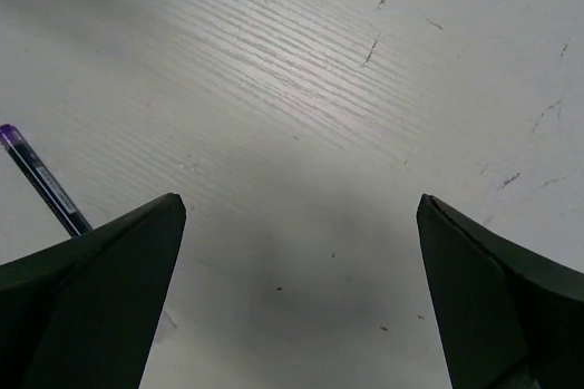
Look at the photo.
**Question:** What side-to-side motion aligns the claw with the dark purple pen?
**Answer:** Roughly 6.2 in left.

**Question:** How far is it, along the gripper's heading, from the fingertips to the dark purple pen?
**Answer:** Still 2.8 in.

